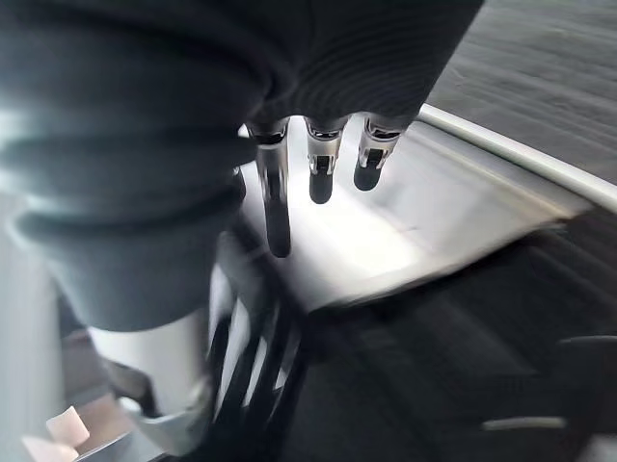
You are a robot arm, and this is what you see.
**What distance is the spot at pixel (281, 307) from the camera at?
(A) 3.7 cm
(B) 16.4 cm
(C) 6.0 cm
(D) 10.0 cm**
(B)

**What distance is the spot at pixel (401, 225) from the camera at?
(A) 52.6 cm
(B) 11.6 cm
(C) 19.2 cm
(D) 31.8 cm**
(C)

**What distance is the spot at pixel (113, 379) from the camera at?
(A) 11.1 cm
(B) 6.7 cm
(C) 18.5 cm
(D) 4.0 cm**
(B)

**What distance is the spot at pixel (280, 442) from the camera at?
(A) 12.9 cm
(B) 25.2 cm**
(A)

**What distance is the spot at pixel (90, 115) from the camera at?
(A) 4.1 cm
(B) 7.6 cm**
(A)

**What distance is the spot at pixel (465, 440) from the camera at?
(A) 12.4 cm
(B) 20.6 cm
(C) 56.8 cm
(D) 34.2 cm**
(A)

